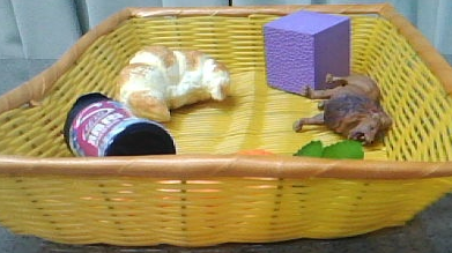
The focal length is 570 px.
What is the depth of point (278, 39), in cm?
52.1
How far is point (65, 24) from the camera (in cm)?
75.1
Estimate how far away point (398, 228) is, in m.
0.328
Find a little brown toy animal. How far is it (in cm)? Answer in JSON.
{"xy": [352, 113], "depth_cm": 42.3}
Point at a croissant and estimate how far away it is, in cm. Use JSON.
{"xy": [164, 79], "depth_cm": 48.7}
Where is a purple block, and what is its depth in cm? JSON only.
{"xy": [305, 42], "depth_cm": 50.0}
